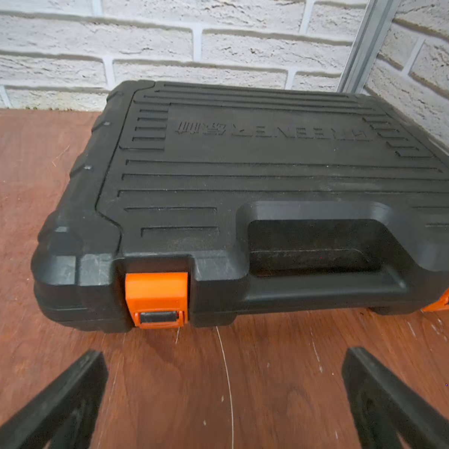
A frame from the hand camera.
Q1. What distance is the black tool case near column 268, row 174 from the robot's fingertips? (in meters) No need to be exact.
A1. About 0.14 m

